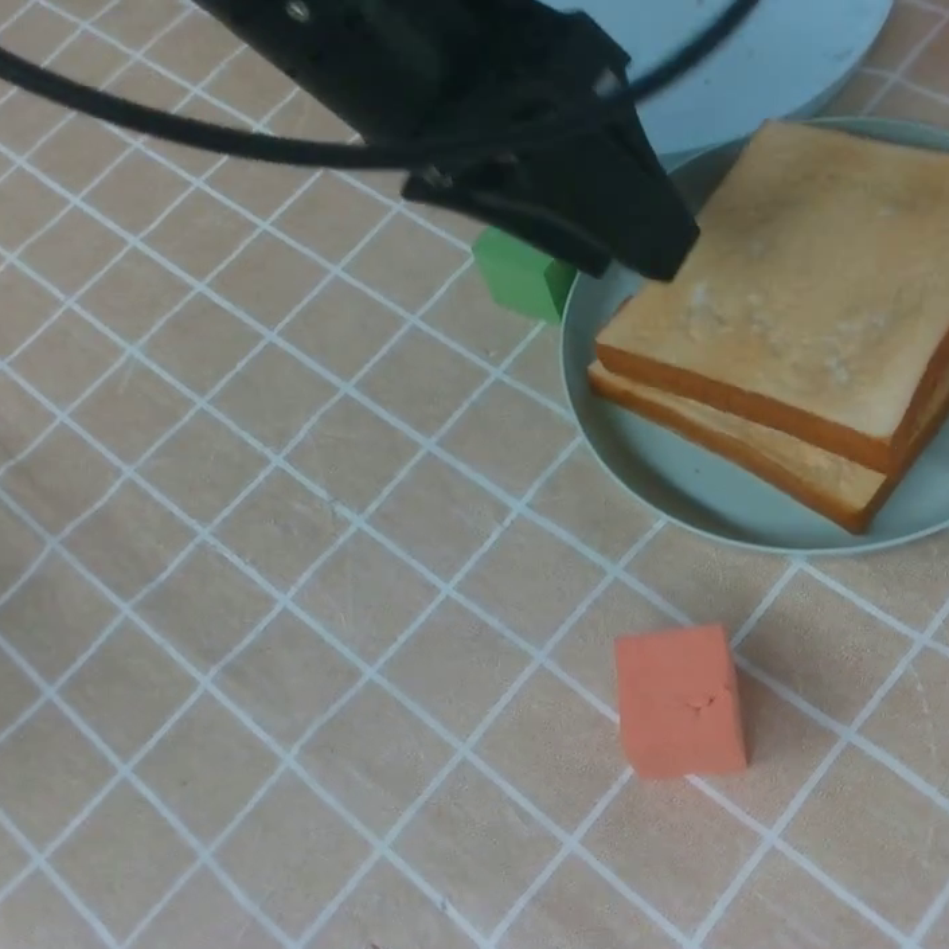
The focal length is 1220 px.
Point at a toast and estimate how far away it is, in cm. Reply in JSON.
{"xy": [867, 239], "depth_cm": 41.4}
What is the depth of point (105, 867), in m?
0.41
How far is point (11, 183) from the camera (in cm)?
59.3
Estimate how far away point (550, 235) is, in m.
0.38
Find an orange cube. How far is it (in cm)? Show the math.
Location: (682, 730)
Endpoints: (669, 631), (687, 775)
Size in the image = √((687 − 669)² + (775 − 631)²) = 145 px
Actual size ≈ 4.4 cm
Depth = focal length × actual size ÷ size in the image = 1220 × 4.4 ÷ 145 = 37.0 cm
